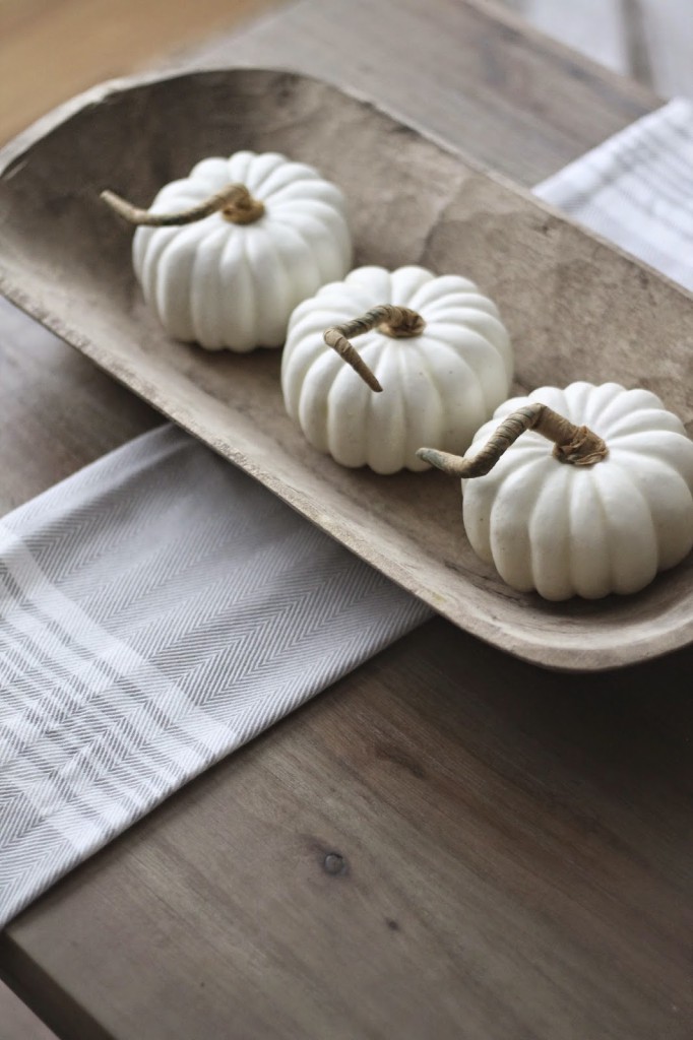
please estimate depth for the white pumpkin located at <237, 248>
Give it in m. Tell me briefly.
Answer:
Close to 0.820 m.
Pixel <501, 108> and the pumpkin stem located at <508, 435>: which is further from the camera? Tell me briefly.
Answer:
Pixel <501, 108> is deeper.
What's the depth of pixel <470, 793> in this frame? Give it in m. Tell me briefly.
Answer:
Roughly 0.685 m from the viewpoint.
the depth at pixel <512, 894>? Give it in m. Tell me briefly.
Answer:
It's about 0.658 m away.
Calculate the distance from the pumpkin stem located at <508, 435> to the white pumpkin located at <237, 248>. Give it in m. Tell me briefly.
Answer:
That's roughly 0.190 m.
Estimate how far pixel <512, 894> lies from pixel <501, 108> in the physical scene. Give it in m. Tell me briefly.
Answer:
Looks like 0.456 m.
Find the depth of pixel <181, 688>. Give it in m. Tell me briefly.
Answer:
Estimated at 0.721 m.
